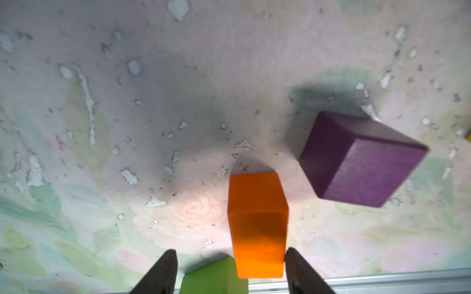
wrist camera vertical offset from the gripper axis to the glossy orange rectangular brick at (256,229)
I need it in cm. up: 1.9 centimetres
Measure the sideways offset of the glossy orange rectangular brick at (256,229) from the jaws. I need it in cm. right: 1.2 centimetres
